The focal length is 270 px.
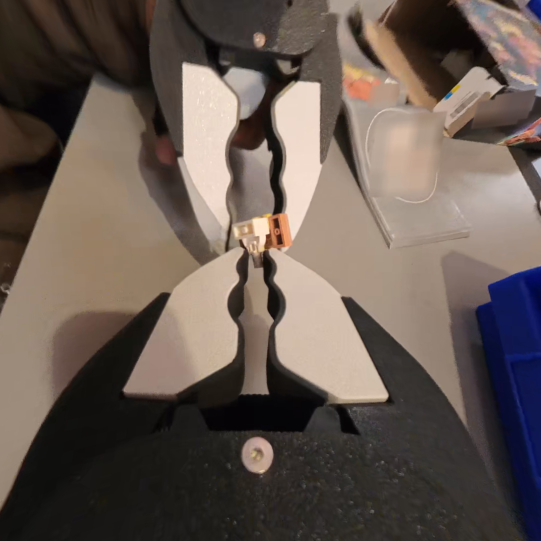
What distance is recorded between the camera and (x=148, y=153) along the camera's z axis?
0.202 m

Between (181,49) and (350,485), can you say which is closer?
(350,485)

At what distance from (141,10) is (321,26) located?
5.48 inches

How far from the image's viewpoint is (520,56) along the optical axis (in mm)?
397

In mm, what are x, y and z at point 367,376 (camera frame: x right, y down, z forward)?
(25, 28, 71)

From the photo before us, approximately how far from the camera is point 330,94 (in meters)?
0.146

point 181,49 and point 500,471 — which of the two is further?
point 500,471

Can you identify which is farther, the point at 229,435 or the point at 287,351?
the point at 287,351

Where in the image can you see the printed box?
(504, 36)

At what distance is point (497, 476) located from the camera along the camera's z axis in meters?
0.198

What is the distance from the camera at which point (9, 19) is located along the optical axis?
186mm

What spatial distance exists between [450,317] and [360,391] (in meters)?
0.227

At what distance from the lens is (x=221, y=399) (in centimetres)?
7.2

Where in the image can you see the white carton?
(466, 102)

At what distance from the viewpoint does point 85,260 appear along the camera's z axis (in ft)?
0.511

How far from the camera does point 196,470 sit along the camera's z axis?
1.84 inches

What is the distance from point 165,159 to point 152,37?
70 millimetres

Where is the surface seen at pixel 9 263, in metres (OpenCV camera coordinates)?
(-0.155, -0.004, 0.150)

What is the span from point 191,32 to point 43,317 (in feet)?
0.526
